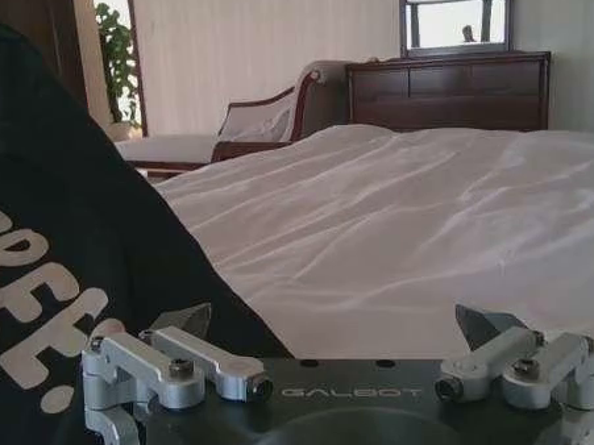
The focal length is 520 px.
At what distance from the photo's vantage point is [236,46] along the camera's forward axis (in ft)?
12.806

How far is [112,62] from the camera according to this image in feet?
15.517

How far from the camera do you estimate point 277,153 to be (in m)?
1.165

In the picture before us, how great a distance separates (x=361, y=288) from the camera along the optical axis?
45.4 centimetres

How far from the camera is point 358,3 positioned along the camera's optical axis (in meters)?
3.387

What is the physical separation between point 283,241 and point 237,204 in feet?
0.626

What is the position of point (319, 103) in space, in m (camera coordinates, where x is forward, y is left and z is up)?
(3.109, -0.138, 0.726)

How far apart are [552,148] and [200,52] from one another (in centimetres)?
343.4

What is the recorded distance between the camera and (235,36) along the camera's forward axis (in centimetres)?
388.5

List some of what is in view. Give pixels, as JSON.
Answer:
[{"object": "T-shirt", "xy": [13, 310]}]

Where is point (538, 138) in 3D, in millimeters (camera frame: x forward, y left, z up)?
(1263, -604, 209)

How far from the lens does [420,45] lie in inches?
127.73

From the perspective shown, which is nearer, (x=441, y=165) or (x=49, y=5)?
(x=441, y=165)

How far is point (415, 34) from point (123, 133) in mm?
2927

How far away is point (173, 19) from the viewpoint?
4.097 m

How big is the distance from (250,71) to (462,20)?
159.6cm

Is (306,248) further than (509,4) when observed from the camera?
No

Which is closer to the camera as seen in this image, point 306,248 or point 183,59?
point 306,248
